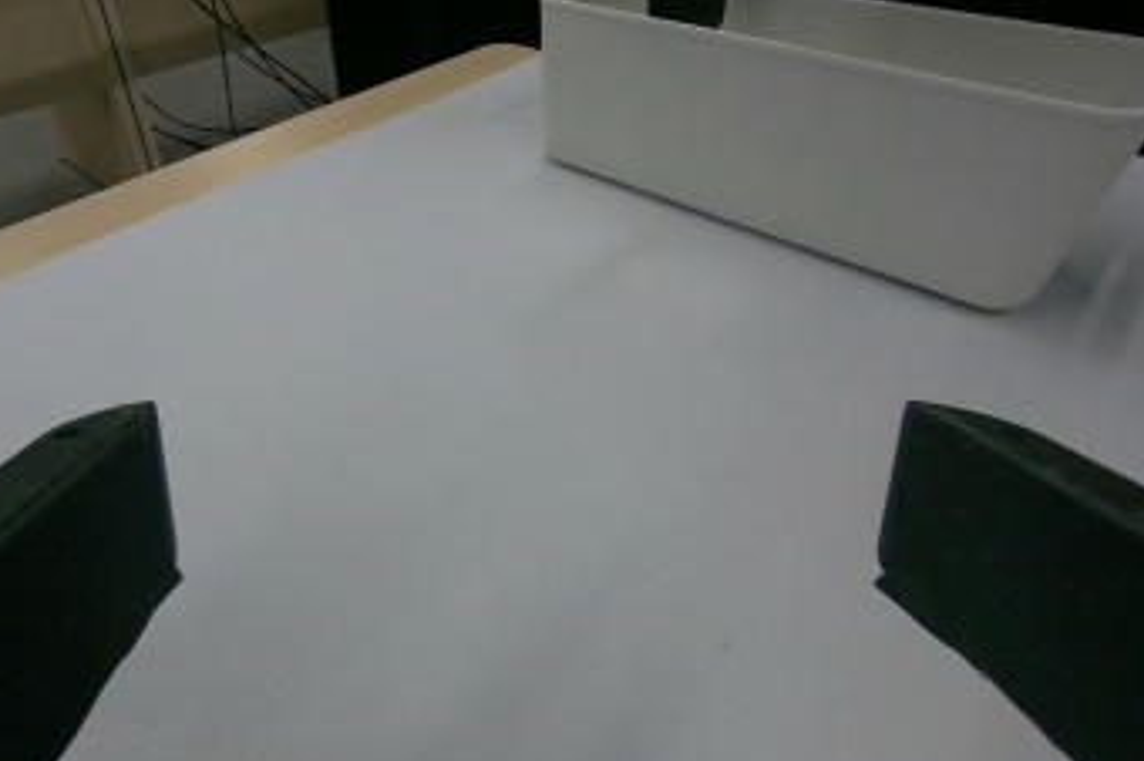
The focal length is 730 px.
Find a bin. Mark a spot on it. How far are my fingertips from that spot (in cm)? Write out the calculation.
Where the fingertips would meet: pixel (529, 422), depth: about 11.4 cm
Bin: pixel (836, 143), depth: about 32.7 cm
Ahead = object depth - fingertip depth = 32.7 - 11.4 = 21.3 cm
Right of the fingertips: about 15.6 cm
Down from the fingertips: about -11.1 cm
Straight-line distance = sqrt(ahead^2 + right^2 + down^2) = sqrt(21.3^2 + 15.6^2 + (-11.1)^2) = 28.6 cm
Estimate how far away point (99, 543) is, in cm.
7.3
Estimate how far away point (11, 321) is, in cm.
33.0
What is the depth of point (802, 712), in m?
0.195
